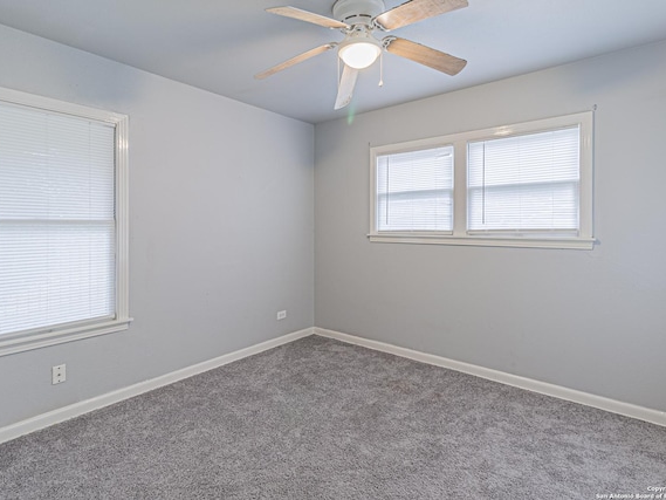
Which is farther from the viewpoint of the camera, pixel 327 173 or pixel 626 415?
pixel 327 173

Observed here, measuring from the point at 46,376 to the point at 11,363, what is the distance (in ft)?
0.72

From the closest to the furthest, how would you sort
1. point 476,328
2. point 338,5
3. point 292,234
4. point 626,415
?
point 338,5 < point 626,415 < point 476,328 < point 292,234

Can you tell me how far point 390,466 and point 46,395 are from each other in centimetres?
223

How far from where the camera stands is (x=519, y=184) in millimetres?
3140

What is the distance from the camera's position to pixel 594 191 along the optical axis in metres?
2.79

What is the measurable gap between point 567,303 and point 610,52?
1.79 metres

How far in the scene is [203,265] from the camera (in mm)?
3388

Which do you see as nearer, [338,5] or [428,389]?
[338,5]

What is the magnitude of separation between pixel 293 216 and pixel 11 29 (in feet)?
8.85

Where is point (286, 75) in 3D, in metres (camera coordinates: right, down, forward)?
(-0.37, -1.37, 2.98)

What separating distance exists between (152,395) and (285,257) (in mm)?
1884

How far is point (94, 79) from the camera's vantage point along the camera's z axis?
103 inches

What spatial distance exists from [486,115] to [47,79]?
10.7 ft

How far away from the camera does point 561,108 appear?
9.51 ft

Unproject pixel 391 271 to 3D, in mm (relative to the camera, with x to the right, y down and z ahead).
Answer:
(597, 216, 3934)

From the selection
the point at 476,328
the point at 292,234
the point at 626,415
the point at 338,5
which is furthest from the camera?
the point at 292,234

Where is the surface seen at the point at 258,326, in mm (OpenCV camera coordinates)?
(-778, 787, 3926)

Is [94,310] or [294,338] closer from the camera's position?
[94,310]

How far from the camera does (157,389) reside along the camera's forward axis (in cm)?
302

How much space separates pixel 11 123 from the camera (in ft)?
7.47

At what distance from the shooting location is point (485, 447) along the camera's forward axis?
2.29 metres

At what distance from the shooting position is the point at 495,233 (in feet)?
10.7
